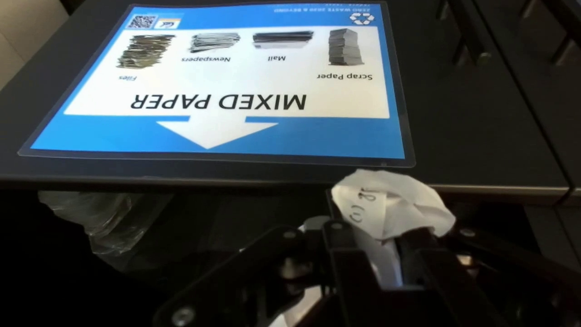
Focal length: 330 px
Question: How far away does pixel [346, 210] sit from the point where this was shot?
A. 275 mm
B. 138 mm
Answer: B

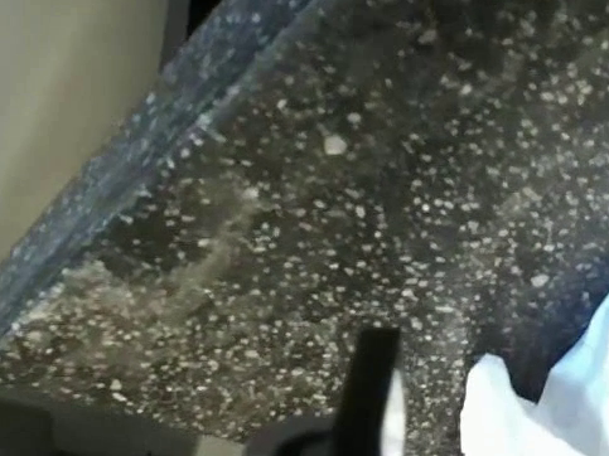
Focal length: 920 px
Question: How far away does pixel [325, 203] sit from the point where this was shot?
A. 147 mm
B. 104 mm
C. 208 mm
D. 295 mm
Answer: C

